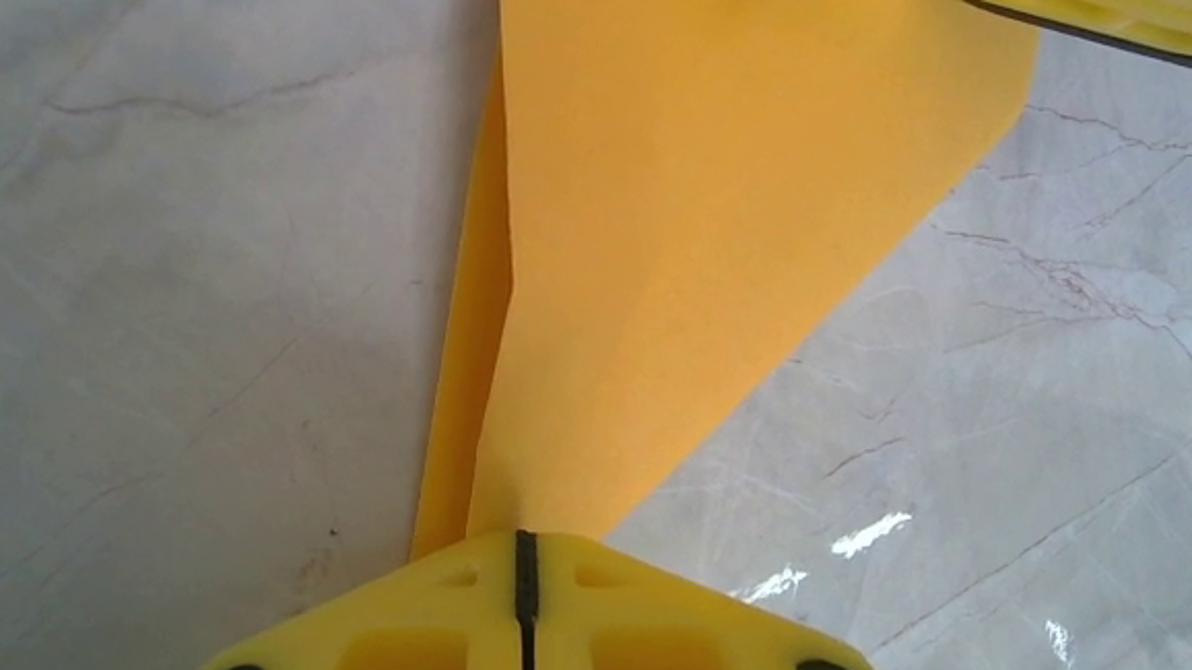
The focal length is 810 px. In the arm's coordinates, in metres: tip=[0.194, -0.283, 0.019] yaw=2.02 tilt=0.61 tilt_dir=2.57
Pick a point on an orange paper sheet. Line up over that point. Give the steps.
Orange paper sheet: pixel (735, 108)
Where the gripper would land: (507, 560)
Gap right in the image: about 0.031 m
Gap up in the image: about 0.053 m
Image right, in the arm's axes = (cos(yaw), sin(yaw)) = (cos(2.02), sin(2.02)) = (-0.434, 0.901)
Image up, in the arm's axes = (-sin(yaw), cos(yaw)) = (-0.901, -0.434)
Move = gap right * image right + gap up * image up = 0.031 * (-0.434, 0.901) + 0.053 * (-0.901, -0.434) = (-0.061, 0.005) m
New position = tip + move = (0.194, -0.283) + (-0.061, 0.005) = (0.133, -0.278) m
Distance to move = sqrt((-0.061)^2 + 0.005^2) = 0.061 m
Lined up before the move (within 0.02 m)? 0.061 >= 0.02, so no
